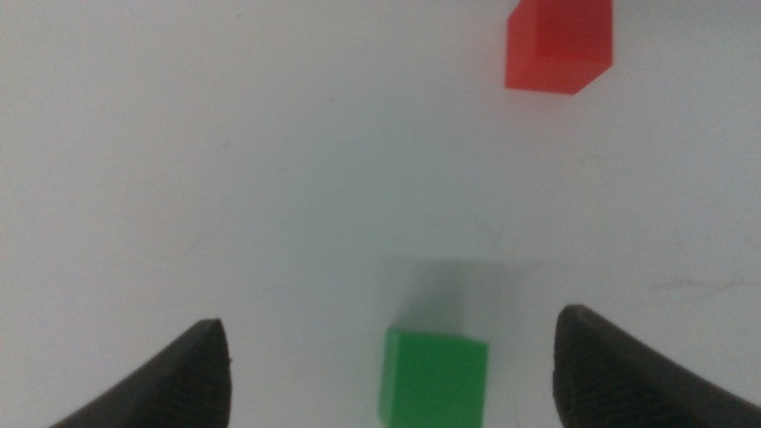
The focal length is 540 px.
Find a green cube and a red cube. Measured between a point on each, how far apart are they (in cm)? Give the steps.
Green cube: at (434, 377), depth ~ 29.1 cm
Red cube: at (559, 45), depth ~ 31.7 cm
Offset in the image plane ~ 20.2 cm
Depth offset = 31.7 - 29.1 = 2.6 cm
Straight-line distance = sqrt(offset in the image plane**2 + depth offset**2) = sqrt(20.2**2 + 2.6**2) = 20.4 cm
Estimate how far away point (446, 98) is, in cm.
36.3
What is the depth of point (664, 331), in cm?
35.3
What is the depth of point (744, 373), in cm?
35.4
